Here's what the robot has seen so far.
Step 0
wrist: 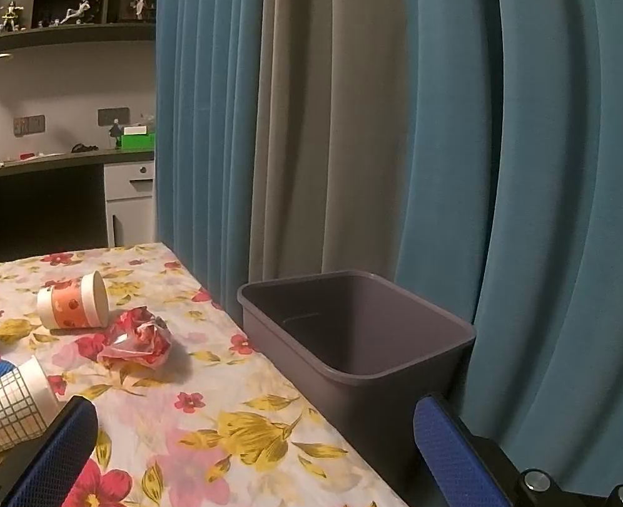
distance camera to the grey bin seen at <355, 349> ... 610 millimeters
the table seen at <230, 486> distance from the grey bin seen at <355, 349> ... 395 millimeters
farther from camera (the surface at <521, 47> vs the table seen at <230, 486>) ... the surface at <521, 47>
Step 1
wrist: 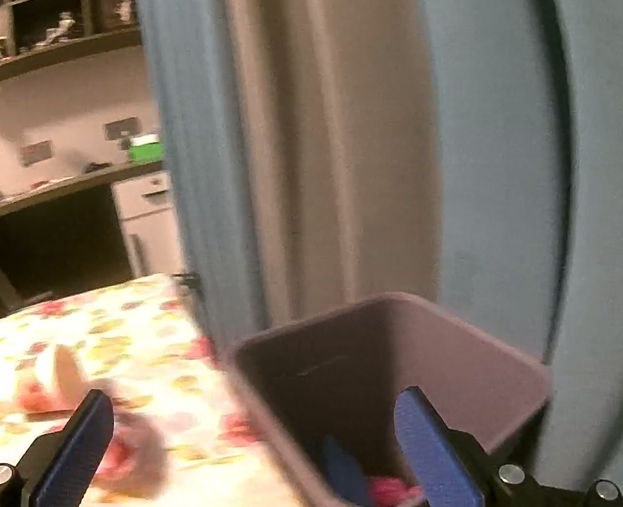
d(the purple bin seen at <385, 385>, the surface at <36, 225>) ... 1607 millimeters
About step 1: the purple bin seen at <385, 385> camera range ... 468 millimeters
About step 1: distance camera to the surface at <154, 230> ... 1381 millimeters
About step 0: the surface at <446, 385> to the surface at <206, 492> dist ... 314 millimeters
